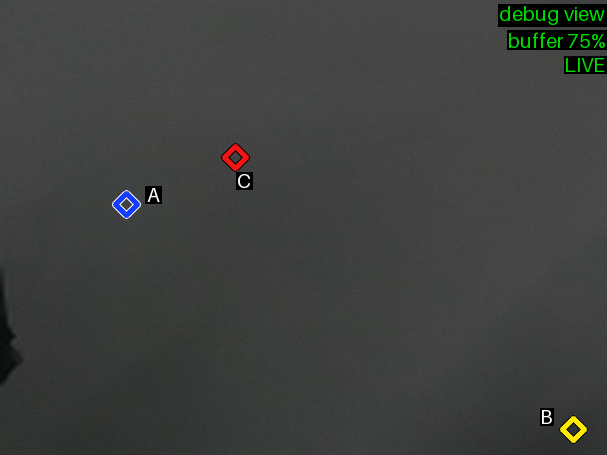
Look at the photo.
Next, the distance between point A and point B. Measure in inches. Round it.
3 inches
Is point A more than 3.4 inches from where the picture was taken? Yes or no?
yes
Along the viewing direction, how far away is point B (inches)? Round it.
5 inches
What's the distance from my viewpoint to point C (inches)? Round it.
6 inches
